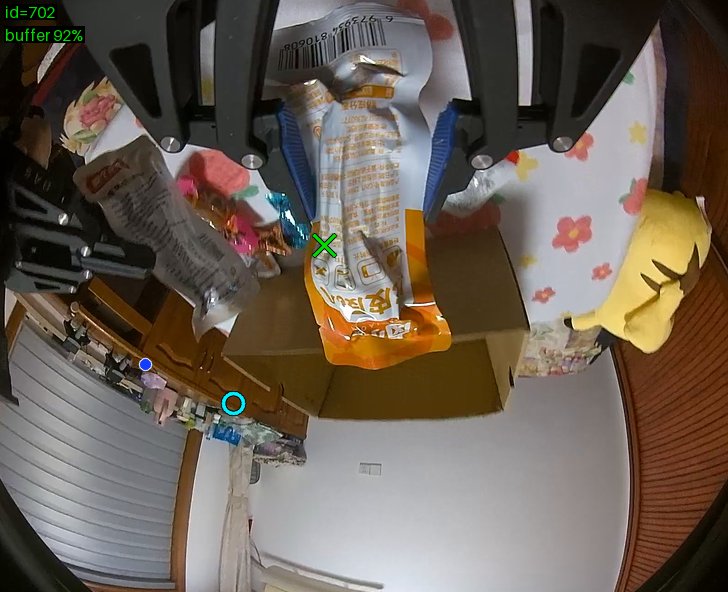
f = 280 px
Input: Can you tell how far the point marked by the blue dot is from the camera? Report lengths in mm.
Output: 1018mm.
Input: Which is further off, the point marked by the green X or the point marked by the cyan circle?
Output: The point marked by the cyan circle.
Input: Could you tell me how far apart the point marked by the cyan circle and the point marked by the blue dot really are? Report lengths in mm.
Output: 620mm.
